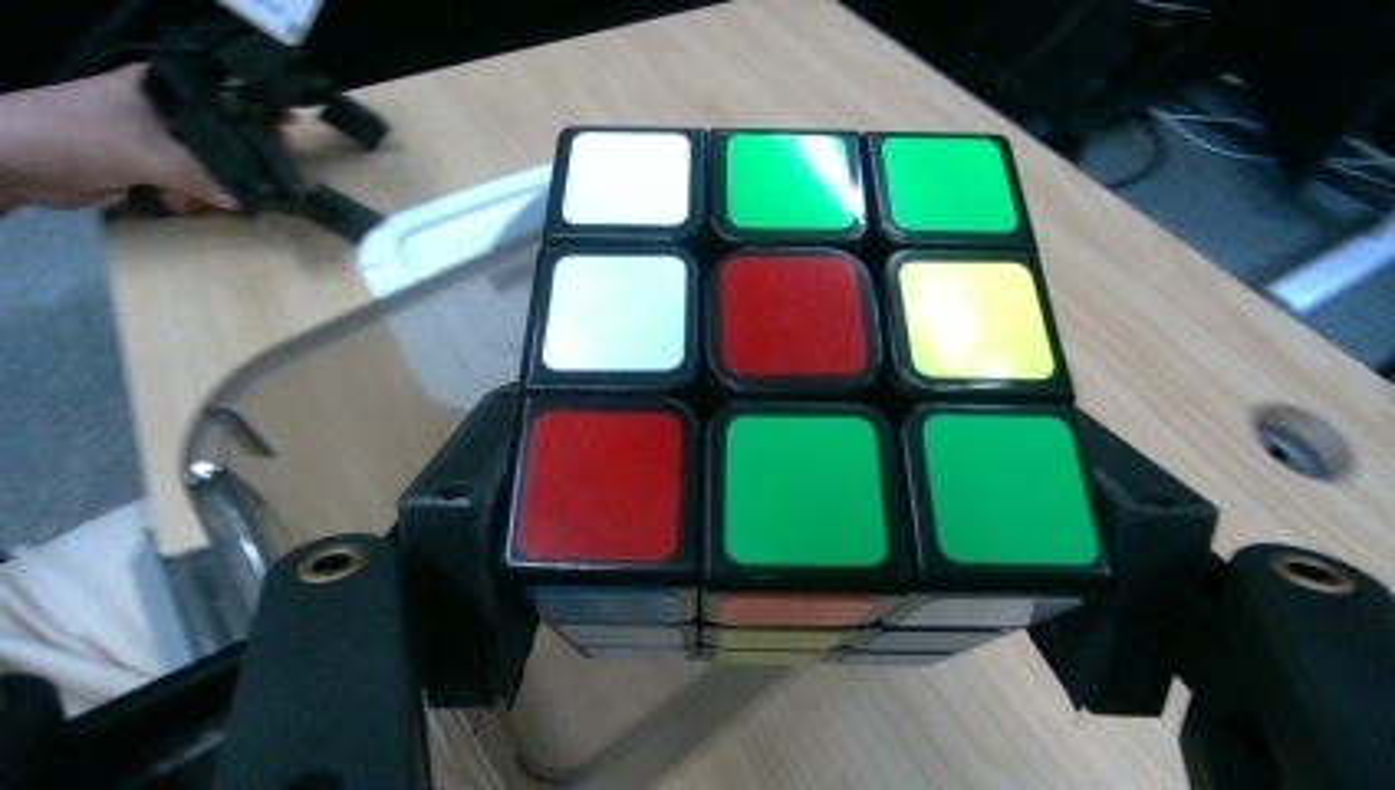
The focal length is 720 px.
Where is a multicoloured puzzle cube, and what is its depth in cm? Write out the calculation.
Pixel: (801, 469)
Edges: (524, 396), (1070, 396)
Span in pixels = 1070 - 524 = 546 px
Physical span ≈ 5.8 cm
Distance = focal length × physical span / span in pixels = 720 × 5.8 / 546 = 7.6 cm
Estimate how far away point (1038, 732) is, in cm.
28.3
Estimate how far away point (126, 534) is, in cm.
36.8
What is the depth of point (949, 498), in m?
0.071
